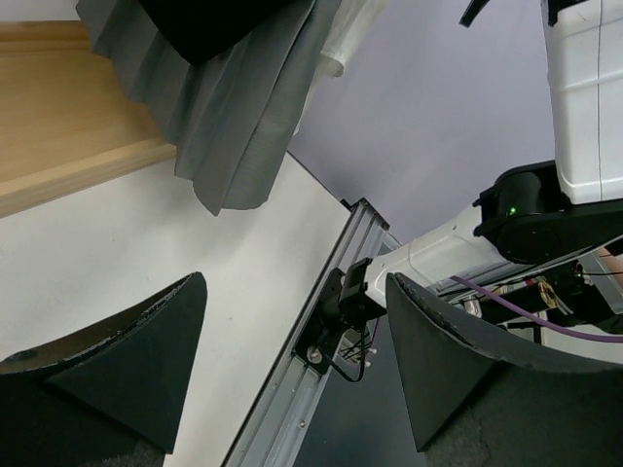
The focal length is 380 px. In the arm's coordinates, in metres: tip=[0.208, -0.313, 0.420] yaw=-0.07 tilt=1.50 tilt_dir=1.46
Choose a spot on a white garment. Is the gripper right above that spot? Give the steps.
White garment: pixel (355, 15)
Spot straight below the gripper: (96, 416)
Error right in the image ≈ 0.066 m
Error up in the image ≈ 0.325 m
Image right, in the arm's axes = (cos(yaw), sin(yaw)) = (cos(-0.07), sin(-0.07)) = (0.998, -0.070)
Image up, in the arm's axes = (-sin(yaw), cos(yaw)) = (0.070, 0.998)
Move = error right × image right + error up × image up = 0.066 × (0.998, -0.070) + 0.325 × (0.070, 0.998) = (0.089, 0.320) m
New position = tip + move = (0.208, -0.313) + (0.089, 0.320) = (0.297, 0.007) m
Length of the move = √(0.089² + 0.320²) = 0.332 m
Lined up (within 0.02 m)? 0.332 ≥ 0.02, so no
